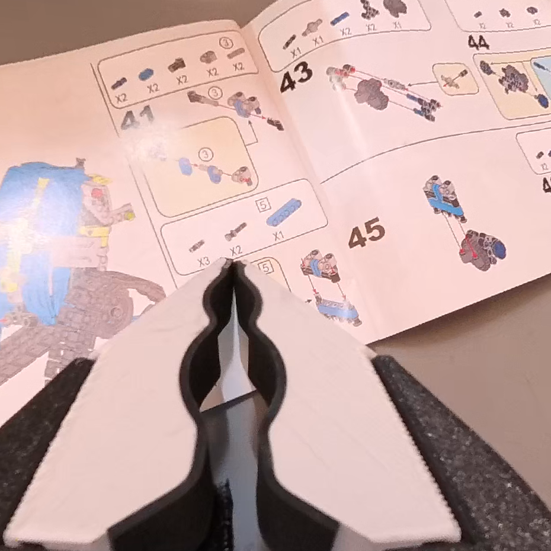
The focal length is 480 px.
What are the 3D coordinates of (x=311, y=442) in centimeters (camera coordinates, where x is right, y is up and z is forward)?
(0.6, -2.8, 7.6)

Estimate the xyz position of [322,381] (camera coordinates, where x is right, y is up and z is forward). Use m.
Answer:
(0.008, -0.021, 0.090)

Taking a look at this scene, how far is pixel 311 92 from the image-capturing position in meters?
0.178

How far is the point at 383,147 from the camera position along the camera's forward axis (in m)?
0.173

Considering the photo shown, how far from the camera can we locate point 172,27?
18.2 centimetres

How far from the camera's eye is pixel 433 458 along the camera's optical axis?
0.244ft

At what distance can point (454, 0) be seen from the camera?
8.45 inches

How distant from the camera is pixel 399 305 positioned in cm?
16.3

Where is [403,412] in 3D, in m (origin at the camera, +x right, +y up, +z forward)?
(0.022, -0.024, 0.083)

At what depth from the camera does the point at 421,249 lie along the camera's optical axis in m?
0.165

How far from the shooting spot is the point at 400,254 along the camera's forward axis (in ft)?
0.542

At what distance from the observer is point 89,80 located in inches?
6.48
